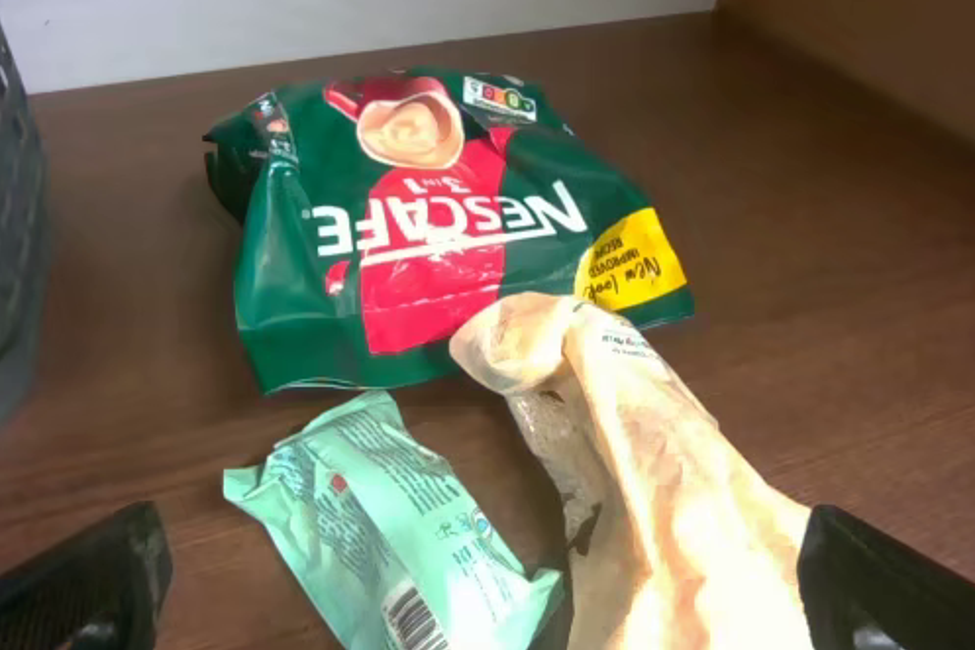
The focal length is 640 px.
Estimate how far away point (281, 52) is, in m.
0.571
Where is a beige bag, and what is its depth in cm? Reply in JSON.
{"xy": [667, 464], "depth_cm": 21.7}
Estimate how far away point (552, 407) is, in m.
0.256
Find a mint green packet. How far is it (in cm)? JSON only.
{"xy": [385, 521], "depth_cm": 21.2}
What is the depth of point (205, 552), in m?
0.240
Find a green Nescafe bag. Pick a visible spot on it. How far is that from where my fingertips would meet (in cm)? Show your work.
Where the fingertips would meet: at (483, 536), depth ≈ 9.5 cm
Green Nescafe bag: at (432, 226), depth ≈ 28.3 cm
Ahead = object depth - fingertip depth = 28.3 - 9.5 = 18.8 cm
Right of the fingertips ≈ -2.3 cm
Down from the fingertips ≈ -6.8 cm
Distance = √(ahead² + right² + down²) = √(18.8² + (-2.3)² + (-6.8)²) = 20.1 cm
